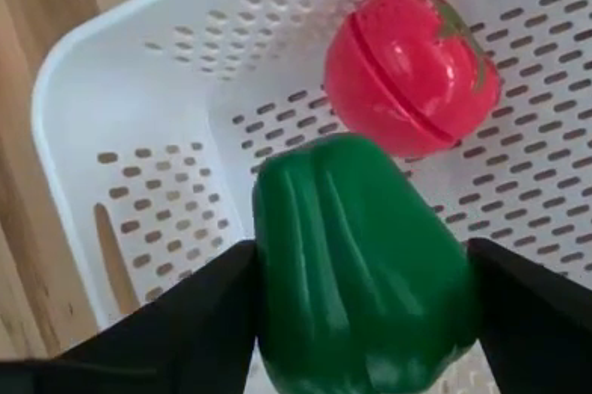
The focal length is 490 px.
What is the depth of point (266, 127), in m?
0.205
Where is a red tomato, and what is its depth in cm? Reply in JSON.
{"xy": [410, 67], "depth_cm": 13.9}
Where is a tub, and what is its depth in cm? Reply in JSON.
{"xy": [73, 70], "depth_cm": 12.9}
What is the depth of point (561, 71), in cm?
18.1
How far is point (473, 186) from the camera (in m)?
0.190
